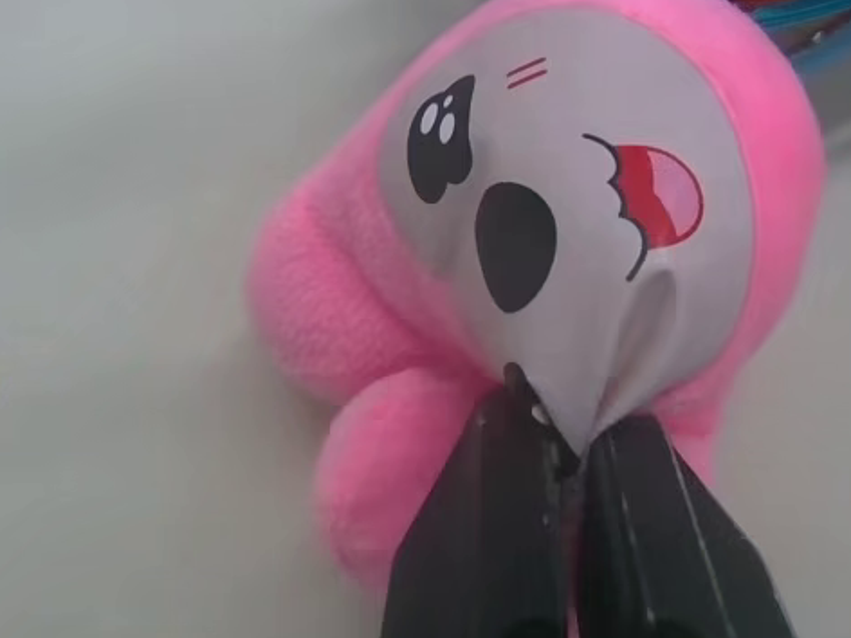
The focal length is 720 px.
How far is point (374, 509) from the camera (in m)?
0.095
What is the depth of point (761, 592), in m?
0.063
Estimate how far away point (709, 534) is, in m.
0.066
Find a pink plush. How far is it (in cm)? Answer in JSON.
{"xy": [381, 310], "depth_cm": 10.5}
